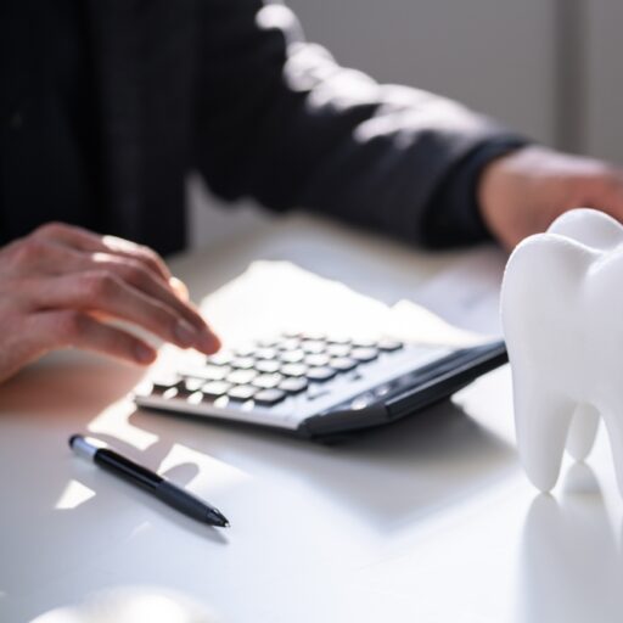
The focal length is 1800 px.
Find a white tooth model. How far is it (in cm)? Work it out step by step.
Position in the image: (610, 343)
Endpoints: (619, 224), (622, 497)
Apparent span = sqrt((622 - 619)^2 + (497 - 224)^2) = 273 px
Physical span: about 13.1 cm
Depth = focal length * physical span / apparent span = 1800 * 13.1 / 273 = 86.4 cm
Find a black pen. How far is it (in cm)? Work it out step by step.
Position in the image: (149, 482)
Endpoints: (68, 439), (229, 525)
Apparent span = sqrt((229 - 68)^2 + (525 - 439)^2) = 183 px
Physical span: about 9.4 cm
Depth = focal length * physical span / apparent span = 1800 * 9.4 / 183 = 92.5 cm
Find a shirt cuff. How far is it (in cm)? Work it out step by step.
Position in the image: (464, 197)
Endpoints: (436, 247), (498, 138)
Apparent span = sqrt((498 - 436)^2 + (247 - 138)^2) = 125 px
Physical span: about 9.2 cm
Depth = focal length * physical span / apparent span = 1800 * 9.2 / 125 = 132.5 cm
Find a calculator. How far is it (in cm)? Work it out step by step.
Position in the image: (316, 380)
Endpoints: (134, 394), (506, 358)
Apparent span = sqrt((506 - 134)^2 + (394 - 358)^2) = 374 px
Physical span: about 21.0 cm
Depth = focal length * physical span / apparent span = 1800 * 21.0 / 374 = 101.1 cm
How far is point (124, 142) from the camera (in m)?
1.406
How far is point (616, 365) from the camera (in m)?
0.860
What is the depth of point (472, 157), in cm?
133.0
